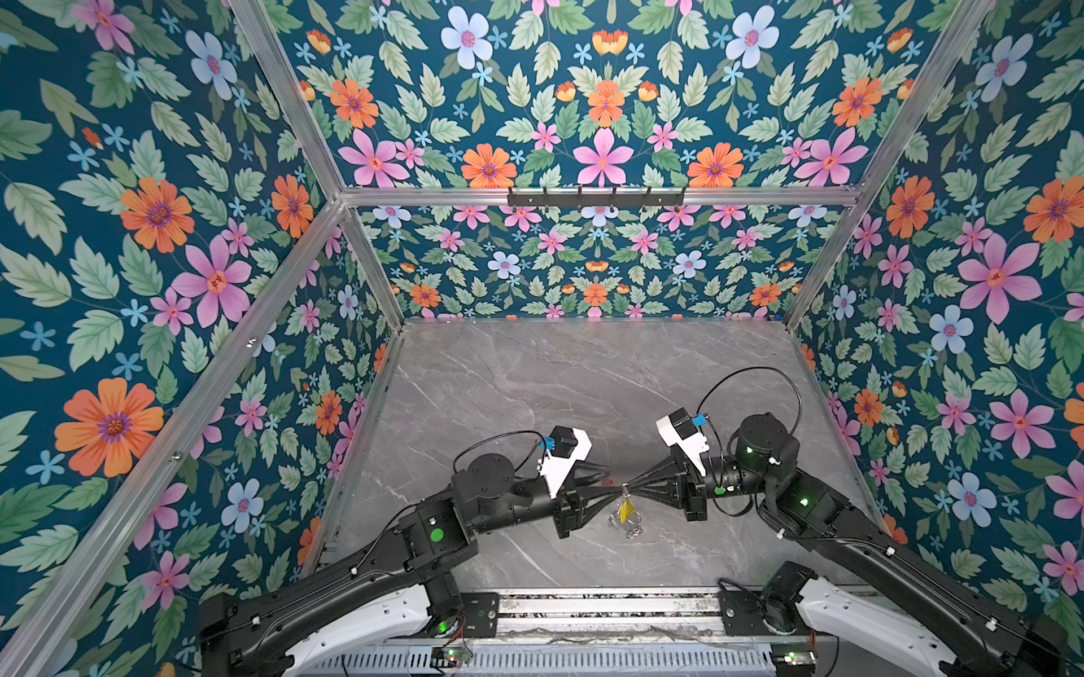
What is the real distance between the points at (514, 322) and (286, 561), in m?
0.764
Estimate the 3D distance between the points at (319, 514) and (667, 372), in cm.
89.4
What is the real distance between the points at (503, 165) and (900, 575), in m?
0.955
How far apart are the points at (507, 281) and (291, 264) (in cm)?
51.4
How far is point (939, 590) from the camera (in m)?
0.442
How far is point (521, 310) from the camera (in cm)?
123.3
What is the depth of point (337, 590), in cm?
45.2
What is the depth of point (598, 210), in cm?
99.9
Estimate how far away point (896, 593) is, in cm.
47.0
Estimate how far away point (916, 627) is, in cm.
52.1
